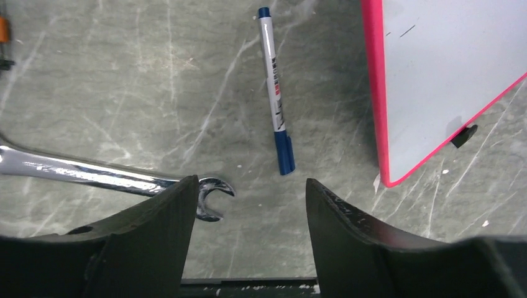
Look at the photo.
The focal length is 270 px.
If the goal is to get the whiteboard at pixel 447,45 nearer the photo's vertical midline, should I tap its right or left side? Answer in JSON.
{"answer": "right"}
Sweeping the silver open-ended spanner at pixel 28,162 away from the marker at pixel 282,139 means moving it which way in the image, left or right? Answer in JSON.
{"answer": "left"}
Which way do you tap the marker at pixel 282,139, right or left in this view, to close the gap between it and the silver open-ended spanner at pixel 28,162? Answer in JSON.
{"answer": "left"}
